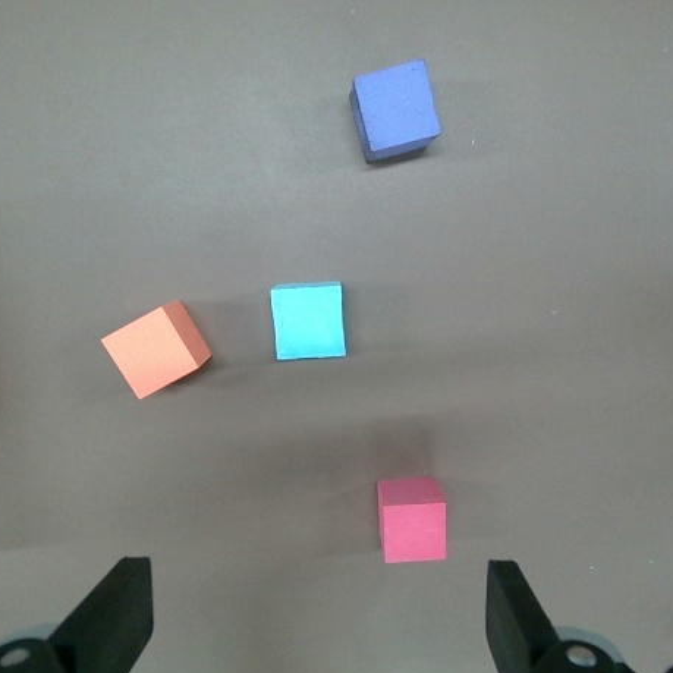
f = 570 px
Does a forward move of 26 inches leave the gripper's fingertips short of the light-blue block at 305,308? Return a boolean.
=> False
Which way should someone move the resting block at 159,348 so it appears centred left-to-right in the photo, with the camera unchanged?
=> Right.
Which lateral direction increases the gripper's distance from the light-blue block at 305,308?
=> Right.
